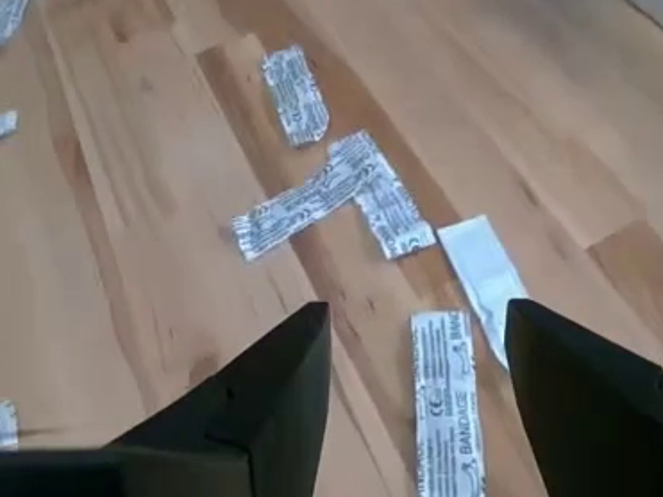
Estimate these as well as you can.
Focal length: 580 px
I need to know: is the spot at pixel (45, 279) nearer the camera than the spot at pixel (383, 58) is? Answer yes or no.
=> Yes.
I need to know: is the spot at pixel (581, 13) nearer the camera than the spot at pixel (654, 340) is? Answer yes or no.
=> No.
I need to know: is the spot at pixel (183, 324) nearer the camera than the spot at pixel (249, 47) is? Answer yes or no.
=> Yes.
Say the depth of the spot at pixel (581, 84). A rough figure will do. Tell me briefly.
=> It's about 34 centimeters away.
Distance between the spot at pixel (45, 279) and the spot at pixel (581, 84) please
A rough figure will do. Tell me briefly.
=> That's roughly 33 centimeters.
